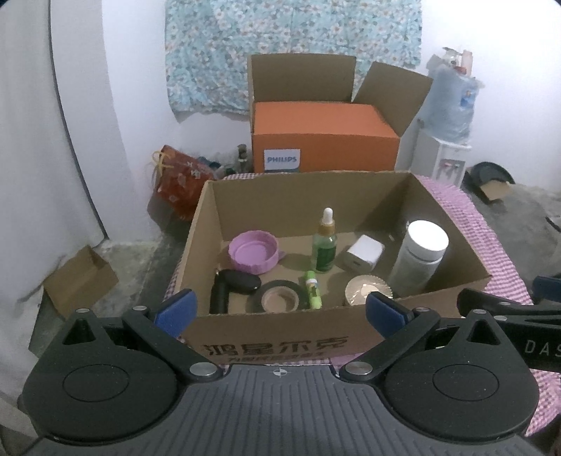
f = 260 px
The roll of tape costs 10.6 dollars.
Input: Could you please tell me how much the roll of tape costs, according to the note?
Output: According to the note, the roll of tape costs 10.6 dollars.
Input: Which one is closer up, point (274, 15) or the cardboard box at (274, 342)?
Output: The cardboard box at (274, 342)
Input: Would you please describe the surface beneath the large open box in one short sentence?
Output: The box rests on a surface with a pink and white patterned covering.
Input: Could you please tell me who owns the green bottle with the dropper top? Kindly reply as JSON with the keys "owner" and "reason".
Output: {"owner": null, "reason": "The photo can't show who owns the bottle."}
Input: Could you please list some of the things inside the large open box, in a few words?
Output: Purple ring, dropper bottle, tape rolls, white cylinder, small white box, green-and-white tube, black object.
